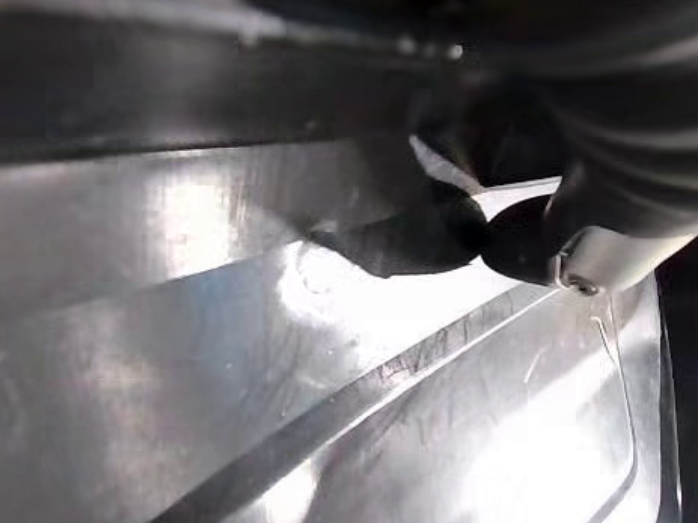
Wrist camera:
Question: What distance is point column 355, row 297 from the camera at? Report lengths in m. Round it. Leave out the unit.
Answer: 0.10

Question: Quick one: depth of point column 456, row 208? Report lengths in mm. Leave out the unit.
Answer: 114

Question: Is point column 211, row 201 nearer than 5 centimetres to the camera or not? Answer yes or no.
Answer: no

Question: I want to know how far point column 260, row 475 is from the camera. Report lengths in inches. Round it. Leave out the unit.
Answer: 3

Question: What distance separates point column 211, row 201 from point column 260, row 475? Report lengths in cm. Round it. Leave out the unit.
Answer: 5

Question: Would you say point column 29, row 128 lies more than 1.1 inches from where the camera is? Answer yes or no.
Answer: yes

